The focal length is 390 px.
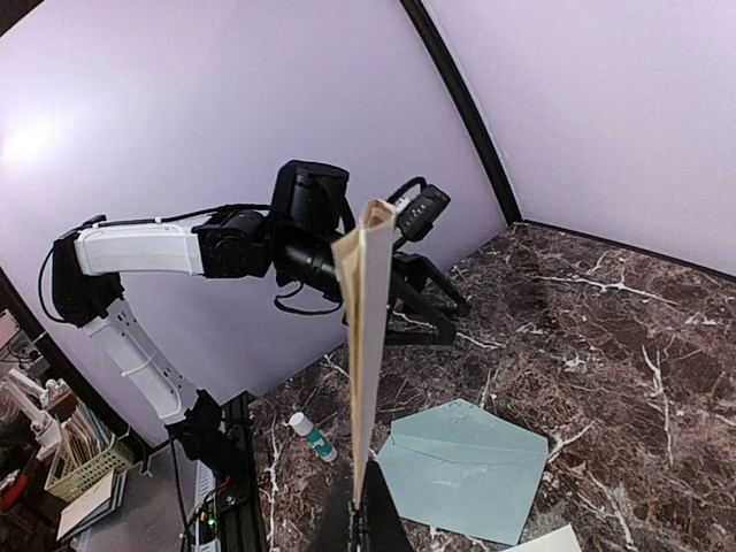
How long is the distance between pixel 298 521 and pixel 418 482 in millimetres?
169

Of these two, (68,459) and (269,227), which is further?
(68,459)

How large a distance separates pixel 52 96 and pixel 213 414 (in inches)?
25.59

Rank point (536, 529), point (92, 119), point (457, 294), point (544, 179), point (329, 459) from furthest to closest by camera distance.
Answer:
point (544, 179), point (92, 119), point (329, 459), point (457, 294), point (536, 529)

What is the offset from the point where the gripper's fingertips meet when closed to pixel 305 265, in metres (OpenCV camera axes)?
(-0.053, -0.064, 0.304)

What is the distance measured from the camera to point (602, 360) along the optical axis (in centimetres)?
41.7

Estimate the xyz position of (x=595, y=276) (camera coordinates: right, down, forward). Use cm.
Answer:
(37.6, -0.1, 54.6)

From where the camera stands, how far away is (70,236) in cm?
37.6

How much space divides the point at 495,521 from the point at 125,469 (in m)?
0.801

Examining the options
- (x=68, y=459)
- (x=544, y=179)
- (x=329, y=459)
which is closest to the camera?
(x=329, y=459)

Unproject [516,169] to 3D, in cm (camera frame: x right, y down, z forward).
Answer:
(34.2, -23.0, 77.7)

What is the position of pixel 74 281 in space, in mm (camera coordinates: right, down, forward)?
(-342, 5, 392)

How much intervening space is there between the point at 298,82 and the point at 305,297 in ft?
1.374

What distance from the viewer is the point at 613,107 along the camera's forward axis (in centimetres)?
45.7

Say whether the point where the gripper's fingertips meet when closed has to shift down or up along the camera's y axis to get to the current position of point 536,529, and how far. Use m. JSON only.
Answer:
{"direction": "down", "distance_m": 0.189}

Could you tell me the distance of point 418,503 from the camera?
39.0 cm

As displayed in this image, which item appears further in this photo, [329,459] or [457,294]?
[329,459]

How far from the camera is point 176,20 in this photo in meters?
0.568

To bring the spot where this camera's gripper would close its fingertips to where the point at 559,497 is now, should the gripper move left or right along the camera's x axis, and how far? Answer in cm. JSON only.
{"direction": "right", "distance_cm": 19.8}

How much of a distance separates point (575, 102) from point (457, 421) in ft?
1.678

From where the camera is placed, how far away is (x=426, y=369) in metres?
0.587

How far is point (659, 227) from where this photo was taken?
493 millimetres

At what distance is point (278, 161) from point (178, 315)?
0.352 meters

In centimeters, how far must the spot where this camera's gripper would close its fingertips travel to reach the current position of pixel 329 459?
47.2

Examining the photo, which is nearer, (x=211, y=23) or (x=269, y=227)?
(x=269, y=227)

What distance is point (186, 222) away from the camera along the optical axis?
1.301 feet

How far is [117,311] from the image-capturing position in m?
0.457
